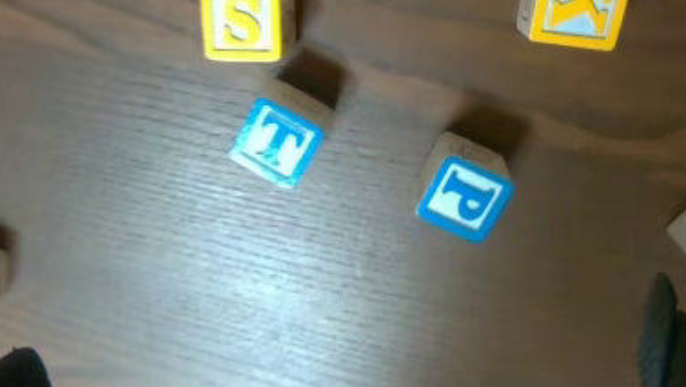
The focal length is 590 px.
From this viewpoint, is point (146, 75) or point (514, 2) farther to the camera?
point (146, 75)

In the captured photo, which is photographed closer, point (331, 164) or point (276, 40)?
point (276, 40)

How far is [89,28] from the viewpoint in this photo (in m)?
0.257

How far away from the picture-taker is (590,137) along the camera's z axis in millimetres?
255

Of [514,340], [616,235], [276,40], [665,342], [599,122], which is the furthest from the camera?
[514,340]

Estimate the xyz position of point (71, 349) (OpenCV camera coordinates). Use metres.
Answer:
(-0.153, 0.088, 0.333)

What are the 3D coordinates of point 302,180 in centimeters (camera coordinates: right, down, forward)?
(-1.9, -0.6, 27.7)

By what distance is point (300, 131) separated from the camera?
0.234 meters

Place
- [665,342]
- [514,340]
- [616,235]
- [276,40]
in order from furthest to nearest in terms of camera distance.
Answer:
[514,340]
[616,235]
[276,40]
[665,342]

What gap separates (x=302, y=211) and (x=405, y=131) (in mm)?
63

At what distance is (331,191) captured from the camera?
27.8 cm

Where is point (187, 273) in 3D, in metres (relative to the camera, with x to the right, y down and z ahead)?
(-0.080, 0.041, 0.304)

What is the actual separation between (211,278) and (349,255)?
73mm

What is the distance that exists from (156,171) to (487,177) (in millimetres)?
155

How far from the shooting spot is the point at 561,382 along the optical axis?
0.308m

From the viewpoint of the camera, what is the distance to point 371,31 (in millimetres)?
246

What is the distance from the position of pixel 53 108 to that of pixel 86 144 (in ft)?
0.074

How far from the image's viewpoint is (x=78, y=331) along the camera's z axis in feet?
1.074

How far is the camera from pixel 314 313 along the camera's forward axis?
1.003ft

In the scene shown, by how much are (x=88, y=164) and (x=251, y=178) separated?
0.268 ft

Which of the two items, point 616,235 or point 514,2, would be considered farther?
point 616,235

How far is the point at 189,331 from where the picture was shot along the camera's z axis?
319 millimetres

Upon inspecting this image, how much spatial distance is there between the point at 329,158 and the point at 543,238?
0.106m
